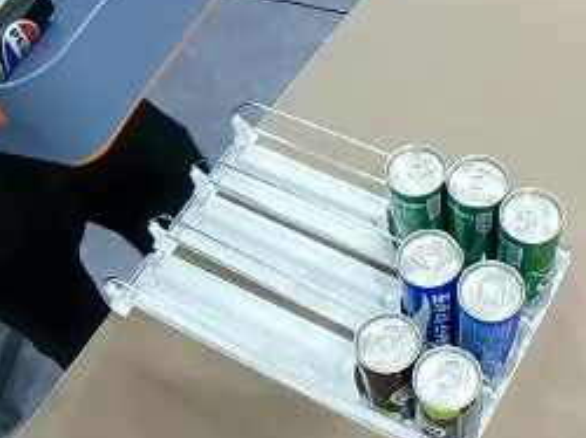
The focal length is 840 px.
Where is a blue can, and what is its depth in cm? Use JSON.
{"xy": [491, 289], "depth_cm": 62.7}
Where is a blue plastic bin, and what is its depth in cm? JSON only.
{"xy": [76, 80], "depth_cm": 57.6}
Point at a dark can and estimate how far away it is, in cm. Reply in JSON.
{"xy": [12, 22], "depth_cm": 64.9}
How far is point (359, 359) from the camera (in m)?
0.636
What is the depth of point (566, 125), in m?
0.866
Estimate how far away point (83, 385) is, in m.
0.790
